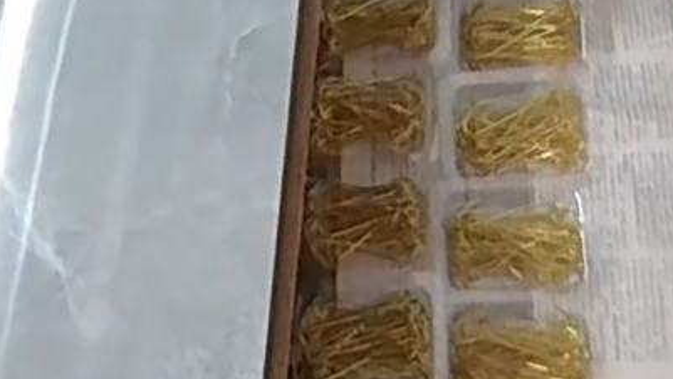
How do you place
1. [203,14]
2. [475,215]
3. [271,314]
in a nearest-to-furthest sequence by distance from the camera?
[271,314]
[203,14]
[475,215]

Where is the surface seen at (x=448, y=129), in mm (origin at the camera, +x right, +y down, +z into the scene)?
(69, -37, 592)

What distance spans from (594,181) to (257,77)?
10.54 inches

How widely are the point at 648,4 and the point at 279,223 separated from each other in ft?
1.195

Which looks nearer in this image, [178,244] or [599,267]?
[178,244]

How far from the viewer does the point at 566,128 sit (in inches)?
22.82

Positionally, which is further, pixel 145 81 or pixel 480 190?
pixel 480 190

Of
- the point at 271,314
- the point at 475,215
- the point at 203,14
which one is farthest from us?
the point at 475,215

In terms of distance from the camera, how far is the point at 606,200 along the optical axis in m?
0.572

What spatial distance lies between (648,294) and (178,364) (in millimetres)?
309

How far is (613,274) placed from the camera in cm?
56.2

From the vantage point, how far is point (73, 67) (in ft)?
1.310

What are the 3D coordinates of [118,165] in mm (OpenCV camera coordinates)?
(-86, -10, 383)

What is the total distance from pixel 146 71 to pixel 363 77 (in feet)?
0.839

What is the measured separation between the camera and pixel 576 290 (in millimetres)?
554

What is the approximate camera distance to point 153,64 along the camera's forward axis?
396 mm

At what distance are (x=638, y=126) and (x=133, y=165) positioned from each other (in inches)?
13.18

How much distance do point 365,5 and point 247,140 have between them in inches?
10.37

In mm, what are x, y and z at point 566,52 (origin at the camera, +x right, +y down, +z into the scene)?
(143, -85, 599)

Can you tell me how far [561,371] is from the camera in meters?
0.537

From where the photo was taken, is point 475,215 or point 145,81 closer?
point 145,81

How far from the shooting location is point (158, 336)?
35.8cm

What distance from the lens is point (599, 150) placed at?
0.582m
